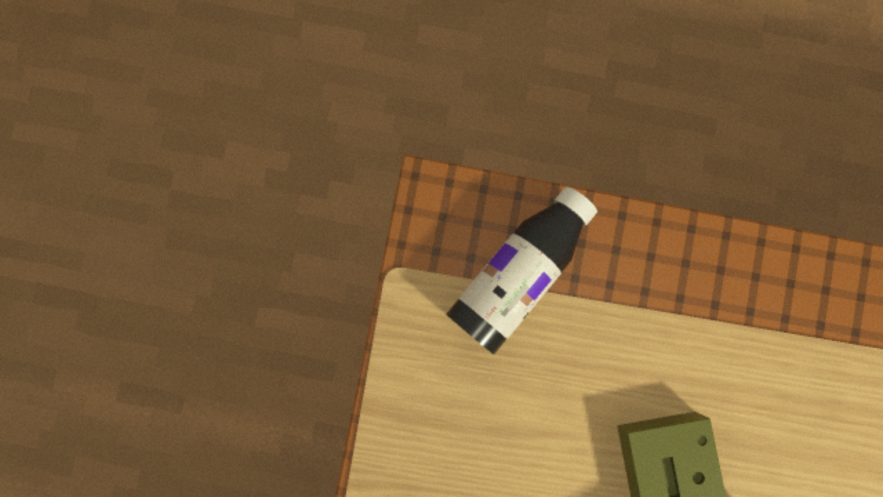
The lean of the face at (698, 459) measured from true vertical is 90 degrees.
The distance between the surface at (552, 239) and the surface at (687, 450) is 17.9 cm.
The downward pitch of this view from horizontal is 86 degrees.
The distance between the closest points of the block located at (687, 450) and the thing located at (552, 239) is 10.8 cm.
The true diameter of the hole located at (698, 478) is 0.9 cm.
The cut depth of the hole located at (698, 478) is 0.5 cm.
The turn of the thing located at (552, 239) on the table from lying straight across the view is 50 degrees.
